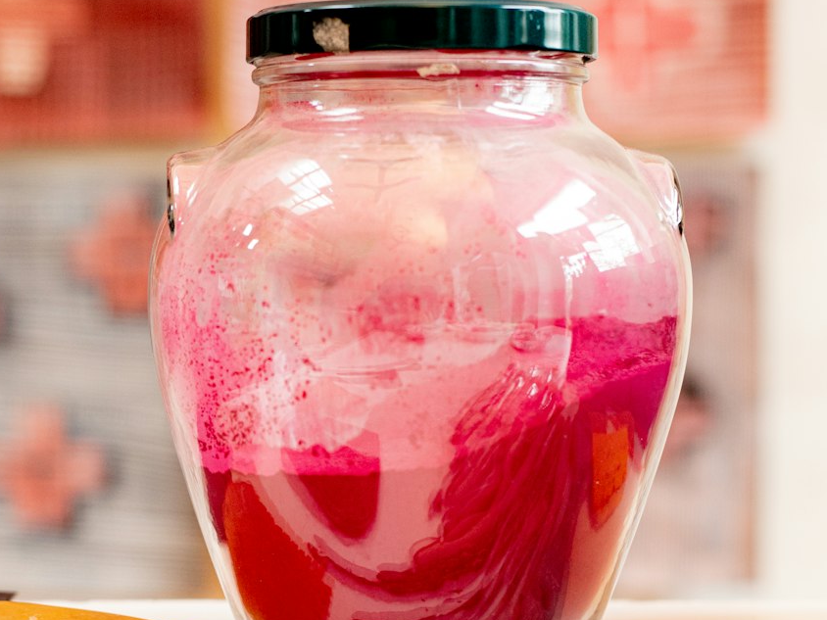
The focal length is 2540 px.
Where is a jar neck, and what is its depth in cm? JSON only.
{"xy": [424, 82], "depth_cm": 72.3}
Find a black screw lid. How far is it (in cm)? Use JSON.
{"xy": [421, 24], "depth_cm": 70.6}
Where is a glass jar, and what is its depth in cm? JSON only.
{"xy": [421, 340], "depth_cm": 69.9}
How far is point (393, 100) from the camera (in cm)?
72.6
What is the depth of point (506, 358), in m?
0.703
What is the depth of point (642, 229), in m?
0.731
